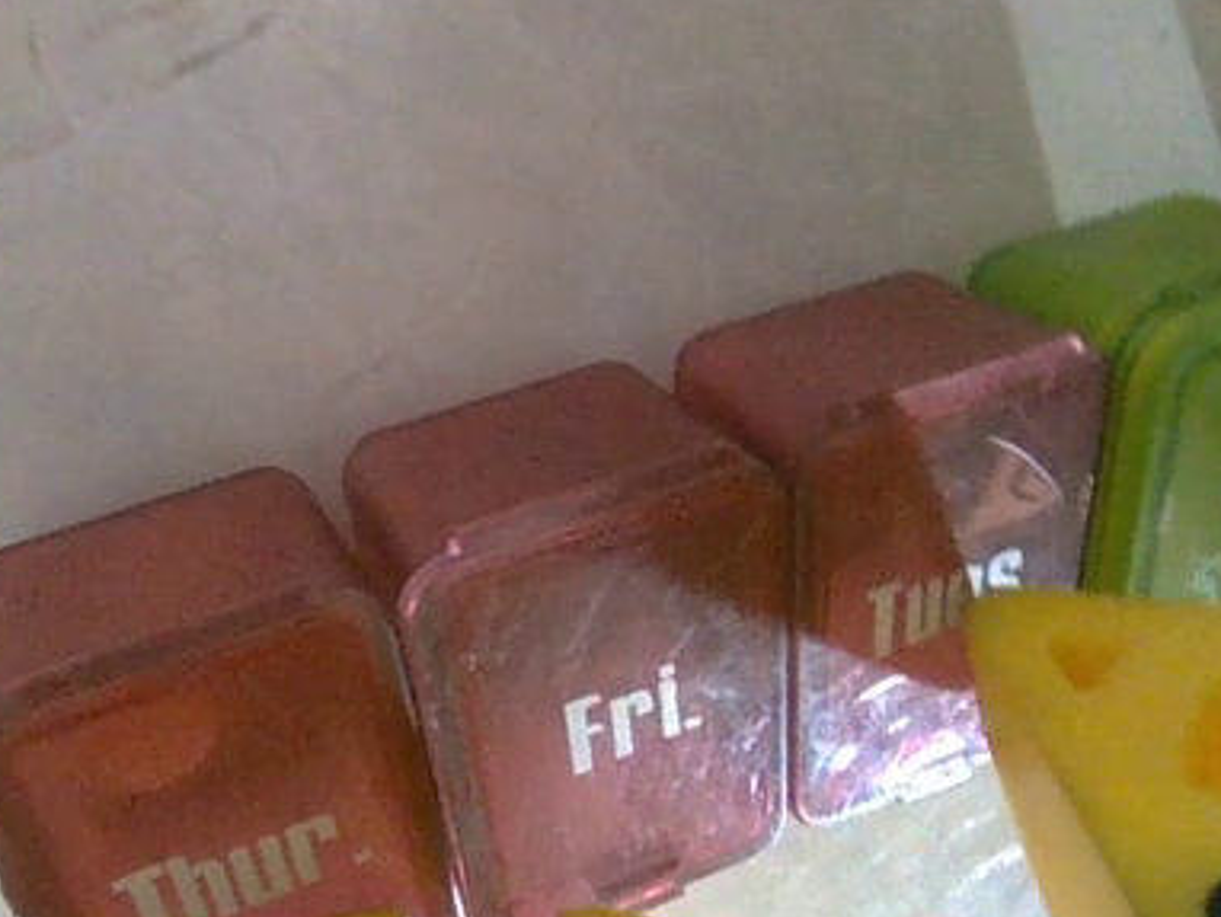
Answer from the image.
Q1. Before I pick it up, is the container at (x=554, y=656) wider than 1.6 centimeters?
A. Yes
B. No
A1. A

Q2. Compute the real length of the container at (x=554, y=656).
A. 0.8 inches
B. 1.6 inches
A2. B

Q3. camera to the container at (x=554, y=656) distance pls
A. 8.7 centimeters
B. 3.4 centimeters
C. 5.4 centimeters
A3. A

